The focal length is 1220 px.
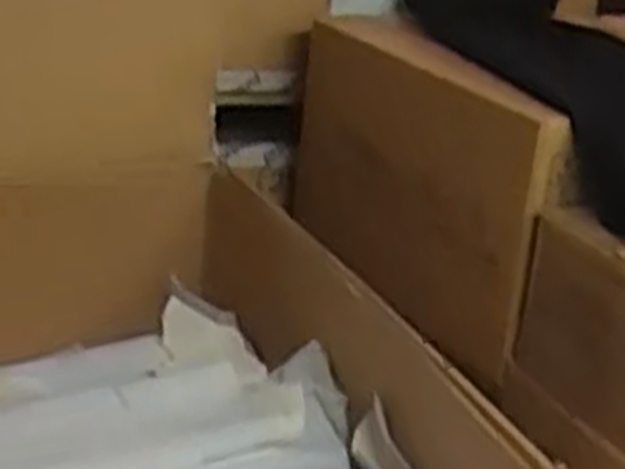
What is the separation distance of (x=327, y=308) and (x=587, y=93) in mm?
512

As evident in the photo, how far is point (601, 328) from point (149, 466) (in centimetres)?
59.4

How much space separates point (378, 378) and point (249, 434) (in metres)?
0.225

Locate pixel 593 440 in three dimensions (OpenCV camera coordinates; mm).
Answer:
(368, 269, 1602)

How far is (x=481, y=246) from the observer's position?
5.646 feet

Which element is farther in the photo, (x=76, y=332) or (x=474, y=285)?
(x=76, y=332)

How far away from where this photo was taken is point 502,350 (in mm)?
1791

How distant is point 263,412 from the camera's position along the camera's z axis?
68.01 inches

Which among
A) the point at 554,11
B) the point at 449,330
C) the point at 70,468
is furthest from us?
the point at 554,11

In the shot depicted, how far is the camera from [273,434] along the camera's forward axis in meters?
1.691

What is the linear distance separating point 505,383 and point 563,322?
0.208 meters

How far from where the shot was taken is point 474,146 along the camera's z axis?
1.669 m

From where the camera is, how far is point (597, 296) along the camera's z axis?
155.2cm

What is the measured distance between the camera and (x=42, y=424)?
1570mm

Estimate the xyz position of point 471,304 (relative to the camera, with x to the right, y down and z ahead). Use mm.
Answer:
(233, 102, 1791)

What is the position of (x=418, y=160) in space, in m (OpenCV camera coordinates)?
(0.154, -0.107, 1.760)

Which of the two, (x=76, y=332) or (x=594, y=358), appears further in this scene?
(x=76, y=332)

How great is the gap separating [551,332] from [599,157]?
25.1 centimetres

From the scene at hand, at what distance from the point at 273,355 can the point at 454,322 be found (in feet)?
0.988

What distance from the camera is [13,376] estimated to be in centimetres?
177.1

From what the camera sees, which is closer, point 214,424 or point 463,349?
point 214,424

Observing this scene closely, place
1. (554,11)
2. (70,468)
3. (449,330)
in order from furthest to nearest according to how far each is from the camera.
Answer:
(554,11) → (449,330) → (70,468)

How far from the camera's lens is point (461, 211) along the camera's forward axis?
5.680 feet
